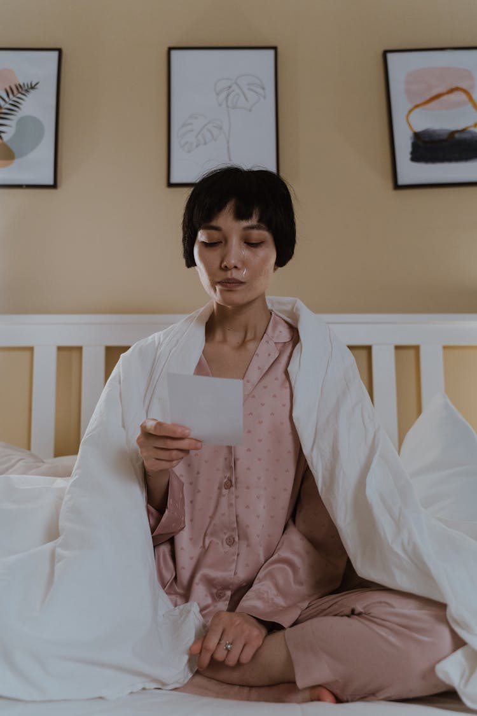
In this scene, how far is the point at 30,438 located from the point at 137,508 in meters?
0.77

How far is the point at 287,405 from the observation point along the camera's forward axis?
1107mm

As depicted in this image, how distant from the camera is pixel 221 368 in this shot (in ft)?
3.79

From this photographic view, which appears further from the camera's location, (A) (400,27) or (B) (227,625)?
(A) (400,27)

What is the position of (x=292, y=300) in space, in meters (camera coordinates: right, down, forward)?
(0.10, -0.11, 1.24)

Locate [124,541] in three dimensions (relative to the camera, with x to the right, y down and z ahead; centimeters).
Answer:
(-16, 26, 92)

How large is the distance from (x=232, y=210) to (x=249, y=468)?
438 millimetres

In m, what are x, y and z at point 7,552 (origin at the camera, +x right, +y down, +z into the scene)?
(-0.34, 0.28, 0.94)

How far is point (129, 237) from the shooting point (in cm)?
169

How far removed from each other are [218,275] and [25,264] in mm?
794

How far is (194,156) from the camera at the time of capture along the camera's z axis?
168 centimetres

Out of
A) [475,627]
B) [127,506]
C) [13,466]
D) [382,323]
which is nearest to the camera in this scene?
[475,627]

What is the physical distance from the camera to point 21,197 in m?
1.70

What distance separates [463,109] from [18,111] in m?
1.17

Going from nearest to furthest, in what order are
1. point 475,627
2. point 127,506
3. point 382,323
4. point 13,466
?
point 475,627 → point 127,506 → point 13,466 → point 382,323

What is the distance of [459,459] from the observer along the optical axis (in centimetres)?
121

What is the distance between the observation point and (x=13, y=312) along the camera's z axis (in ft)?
5.49

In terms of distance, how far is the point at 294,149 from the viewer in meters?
1.70

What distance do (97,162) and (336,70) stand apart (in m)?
0.68

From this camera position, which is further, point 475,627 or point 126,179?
point 126,179

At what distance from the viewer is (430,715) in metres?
0.72

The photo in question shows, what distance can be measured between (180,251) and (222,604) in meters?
0.96

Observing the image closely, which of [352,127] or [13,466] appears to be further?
[352,127]
